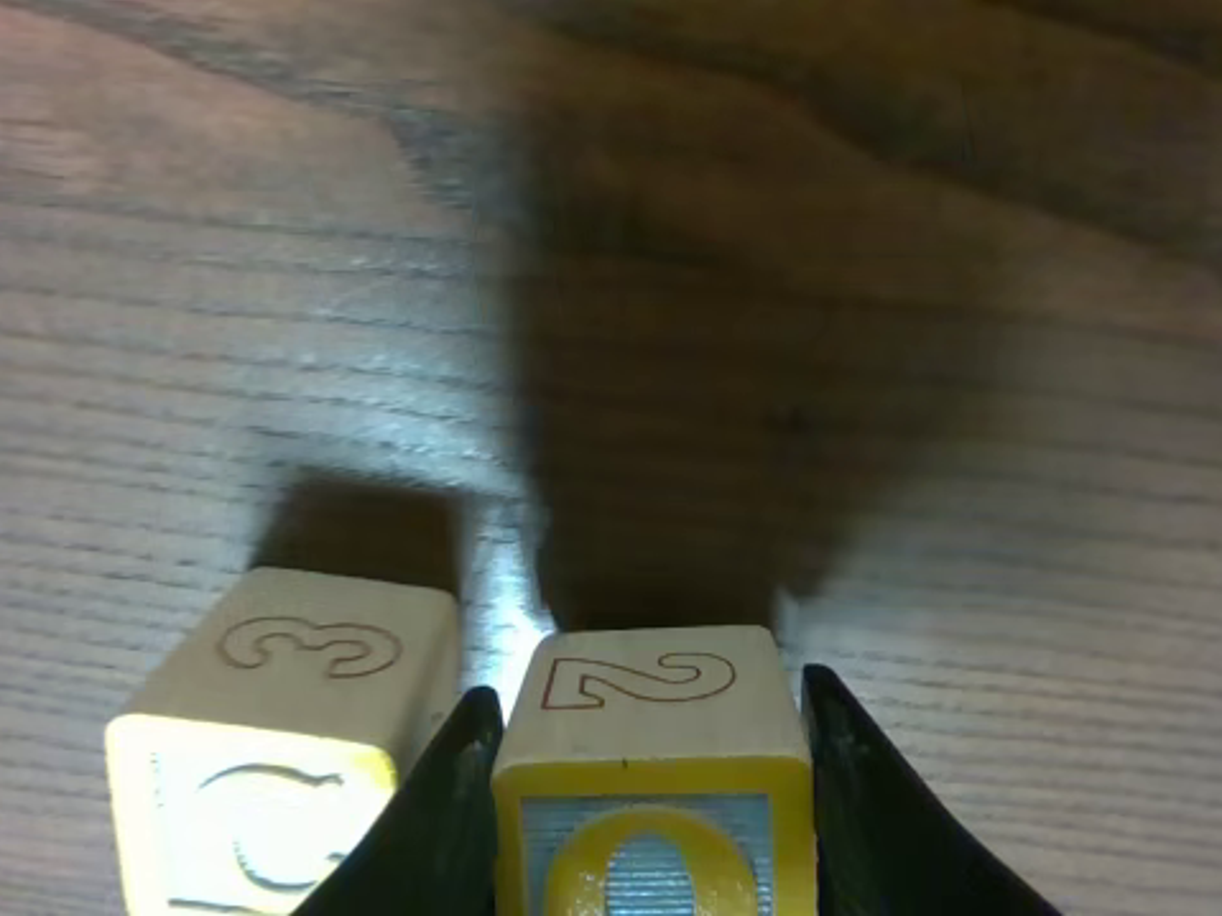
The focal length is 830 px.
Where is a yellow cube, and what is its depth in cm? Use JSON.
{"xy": [654, 753], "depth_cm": 7.7}
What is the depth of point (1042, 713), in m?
0.113
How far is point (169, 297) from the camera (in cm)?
9.8
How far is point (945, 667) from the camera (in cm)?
11.1
